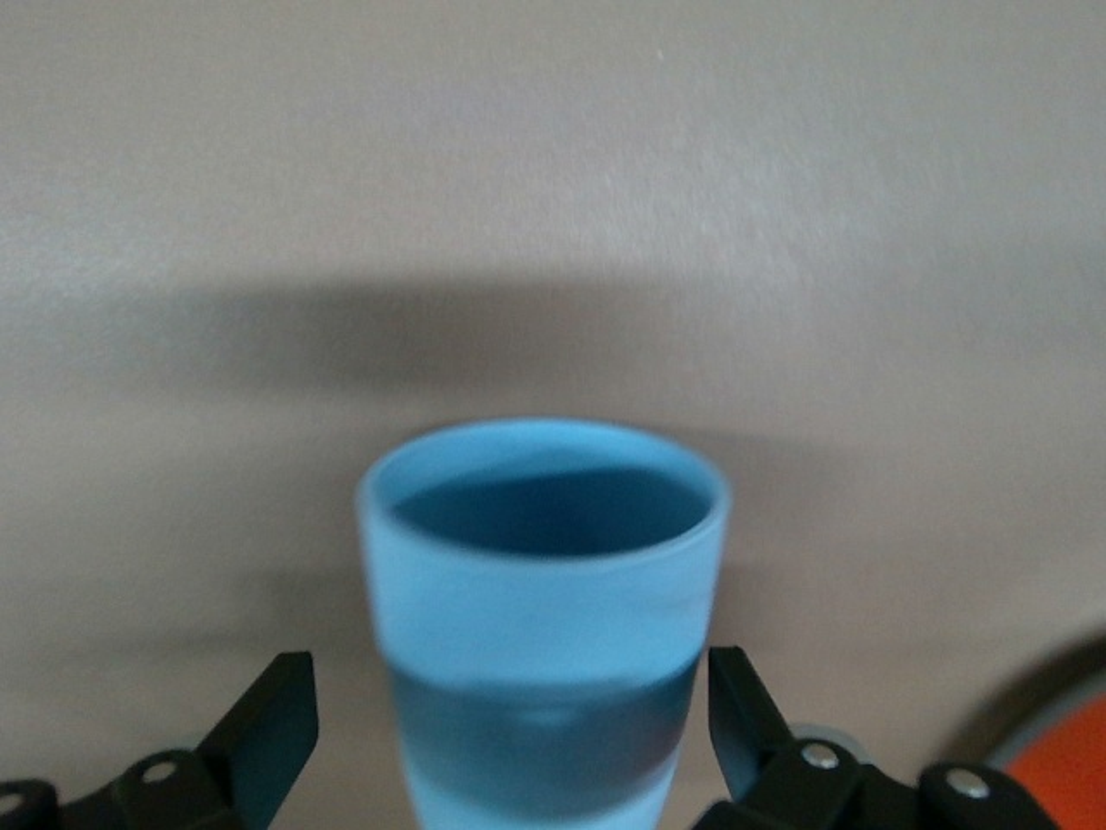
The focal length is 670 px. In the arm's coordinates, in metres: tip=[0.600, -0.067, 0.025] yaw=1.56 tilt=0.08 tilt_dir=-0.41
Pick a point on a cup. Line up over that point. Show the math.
Cup: pixel (545, 580)
Spot straight below the gripper: (513, 661)
Gap right in the image ≈ 0.011 m
Gap up in the image ≈ 0.040 m
Image right, in the arm's axes = (cos(yaw), sin(yaw)) = (cos(1.56), sin(1.56)) = (0.011, 1.000)
Image up, in the arm's axes = (-sin(yaw), cos(yaw)) = (-1.000, 0.011)
Move = gap right · image right + gap up · image up = 0.011 · (0.011, 1.000) + 0.040 · (-1.000, 0.011) = (-0.040, 0.011) m
Goal = tip + move = (0.600, -0.067) + (-0.040, 0.011) = (0.560, -0.056) m
Distance to move = √((-0.040)² + 0.011²) = 0.041 m
Lined up already (within 0.02 m)? 0.041 ≥ 0.02, so no
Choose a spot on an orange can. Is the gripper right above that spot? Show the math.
Orange can: pixel (1056, 780)
Spot straight below the gripper: (513, 661)
Gap right in the image ≈ 0.139 m
Gap up in the image ≈ -0.037 m
Image right, in the arm's axes = (cos(yaw), sin(yaw)) = (cos(1.56), sin(1.56)) = (0.011, 1.000)
Image up, in the arm's axes = (-sin(yaw), cos(yaw)) = (-1.000, 0.011)
Move = gap right · image right + gap up · image up = 0.139 · (0.011, 1.000) + (-0.037) · (-1.000, 0.011) = (0.039, 0.139) m
Goal = tip + move = (0.600, -0.067) + (0.039, 0.139) = (0.639, 0.072) m
Distance to move = √(0.039² + 0.139²) = 0.144 m
Lined up (within 0.02 m)? 0.144 ≥ 0.02, so no
